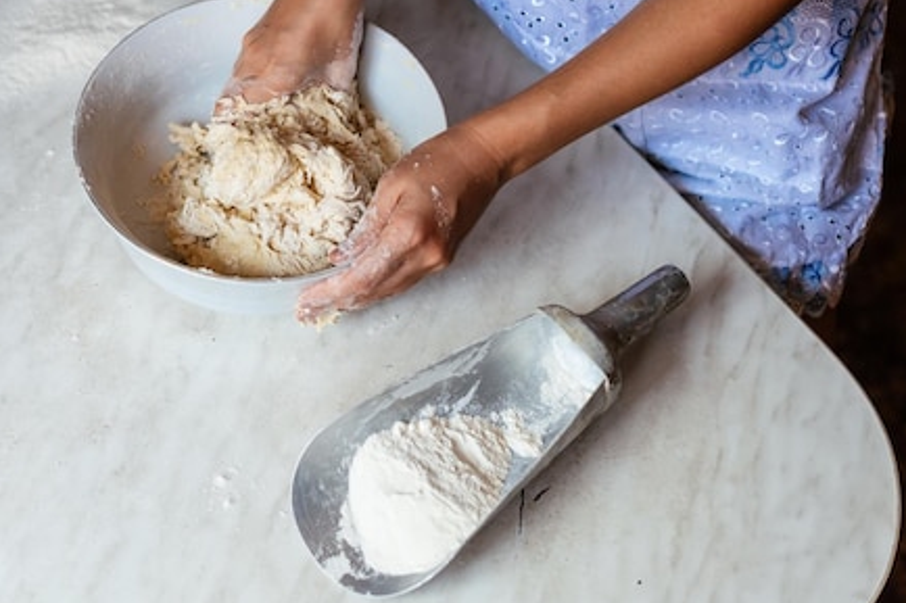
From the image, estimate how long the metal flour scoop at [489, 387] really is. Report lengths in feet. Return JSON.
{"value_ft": 0.9}
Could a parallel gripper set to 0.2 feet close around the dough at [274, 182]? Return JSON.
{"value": false}
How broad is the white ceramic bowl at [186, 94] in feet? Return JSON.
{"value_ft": 0.8}
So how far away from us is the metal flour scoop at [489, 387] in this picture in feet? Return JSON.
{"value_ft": 4.3}
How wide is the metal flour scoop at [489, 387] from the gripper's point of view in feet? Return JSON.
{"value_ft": 0.3}
